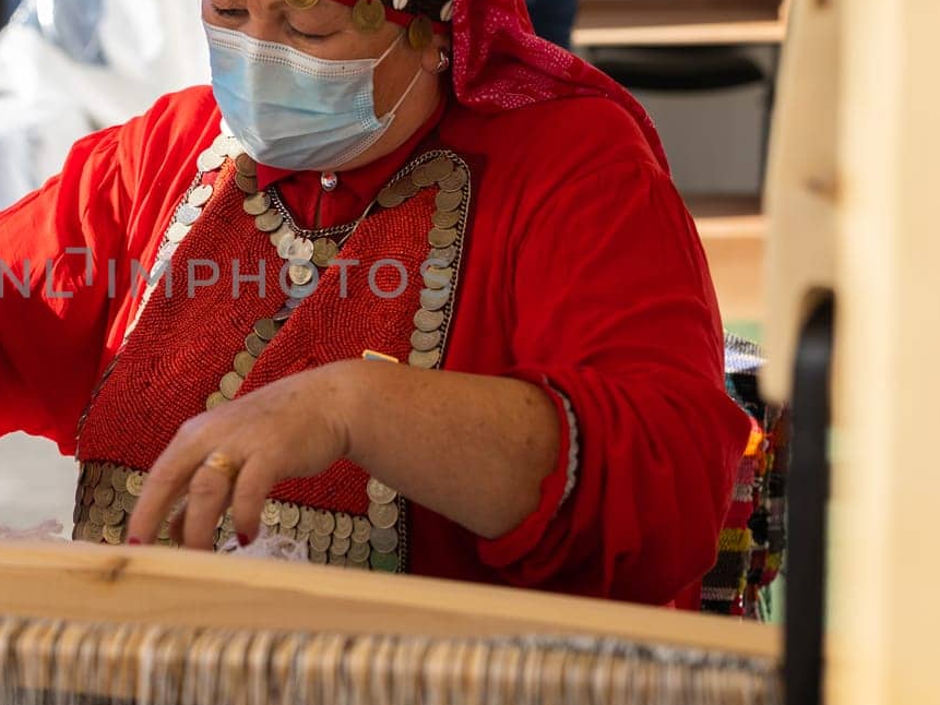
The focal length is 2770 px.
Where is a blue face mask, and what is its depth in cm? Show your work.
Position in the image: (296, 102)
Endpoints: (209, 66), (384, 131)
Span in pixels = sqrt((384 - 209)^2 + (131 - 66)^2) = 187 px
True span ≈ 14.9 cm
Distance = focal length * true span / span in pixels = 2770 * 14.9 / 187 = 220.7 cm
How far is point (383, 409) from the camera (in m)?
1.848
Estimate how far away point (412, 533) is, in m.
2.079
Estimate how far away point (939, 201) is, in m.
1.288
